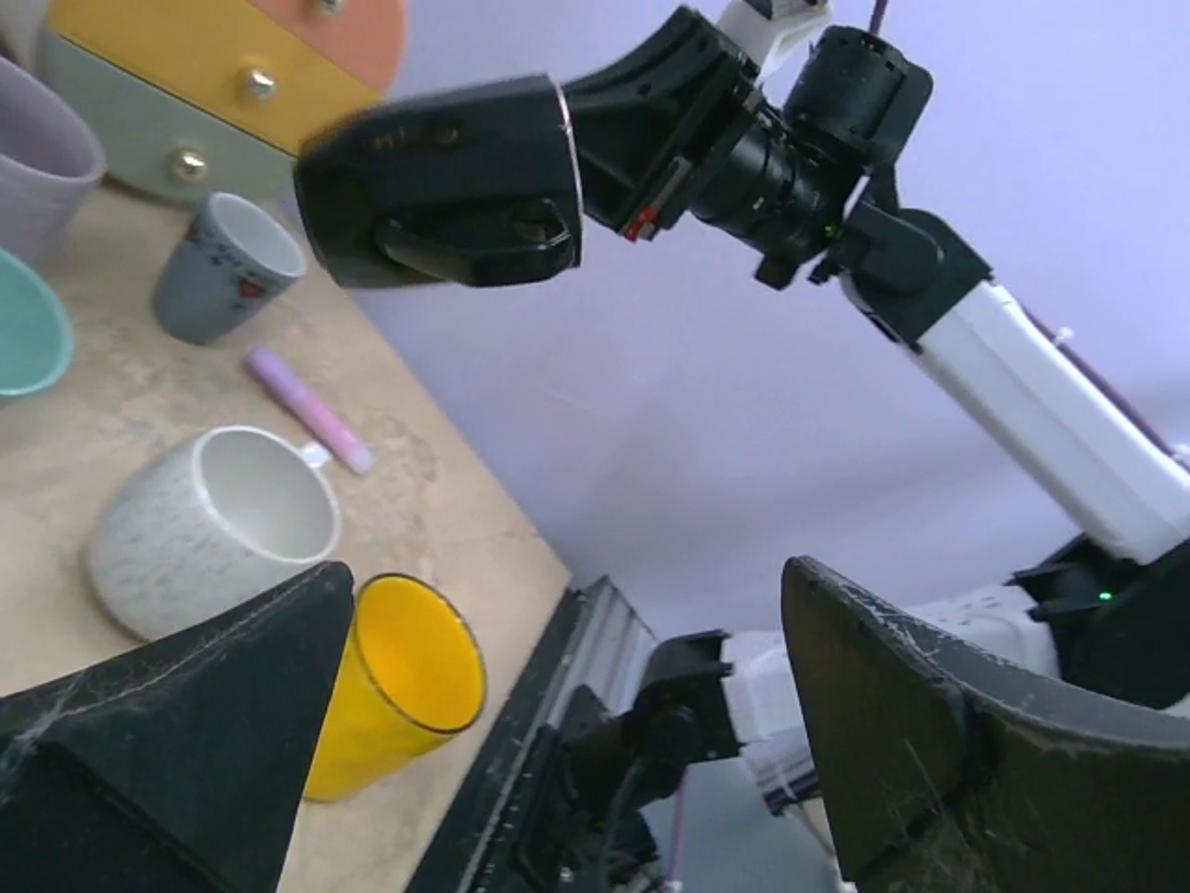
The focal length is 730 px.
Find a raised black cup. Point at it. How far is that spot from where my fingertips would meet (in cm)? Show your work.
Where the fingertips would meet: pixel (564, 574), depth ≈ 14.8 cm
Raised black cup: pixel (447, 177), depth ≈ 28.5 cm
Ahead = object depth - fingertip depth = 28.5 - 14.8 = 13.7 cm
Right of the fingertips ≈ -5.4 cm
Down from the fingertips ≈ -13.3 cm
Distance = √(ahead² + right² + down²) = √(13.7² + (-5.4)² + (-13.3)²) = 19.8 cm
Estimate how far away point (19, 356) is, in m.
0.33
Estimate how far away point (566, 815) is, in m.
0.49
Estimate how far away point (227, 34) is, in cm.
45.7
